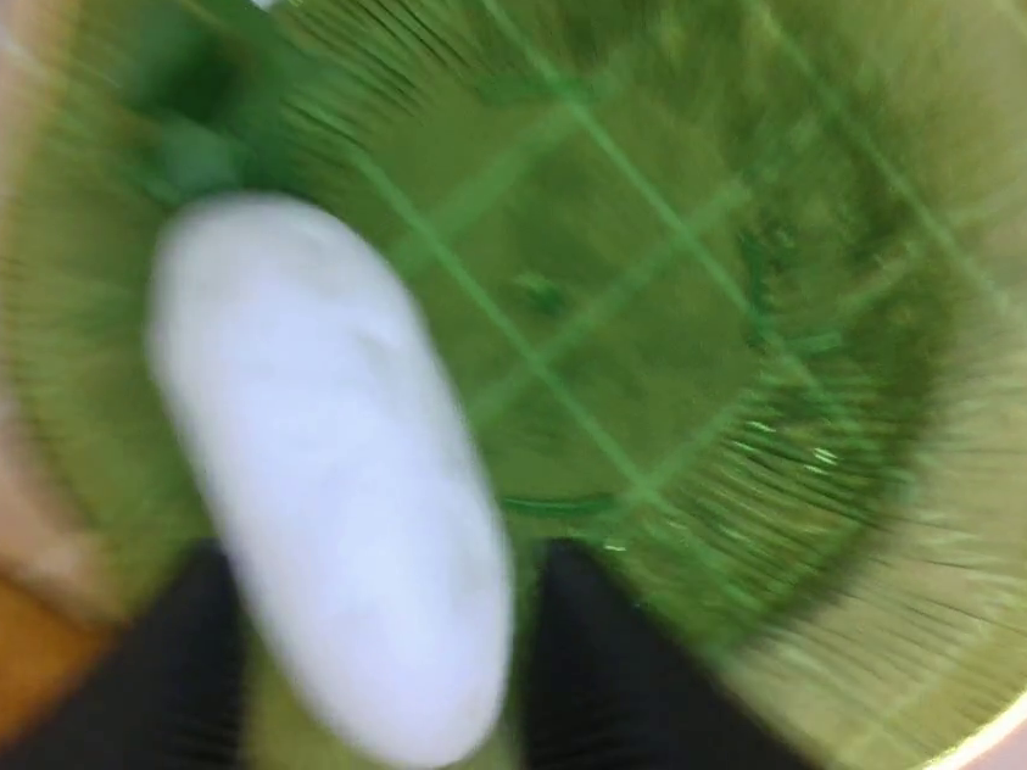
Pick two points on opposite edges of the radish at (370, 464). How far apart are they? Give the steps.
Actual size: about 5.2 cm
Edges: (216, 526), (466, 426)
Size in the image = sqrt((466 - 216)^2 + (526 - 426)^2) = 269 px
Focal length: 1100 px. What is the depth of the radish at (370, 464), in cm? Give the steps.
Distance from the camera = focal length * actual size / size in the image = 1100 * 5.2 / 269 = 21.3 cm
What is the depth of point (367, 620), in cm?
19.9
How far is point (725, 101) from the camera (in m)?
0.24
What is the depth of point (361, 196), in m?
0.24
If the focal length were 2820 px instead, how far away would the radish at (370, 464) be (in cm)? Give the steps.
Distance from the camera = focal length * actual size / size in the image = 2820 * 5.2 / 269 = 54.5 cm
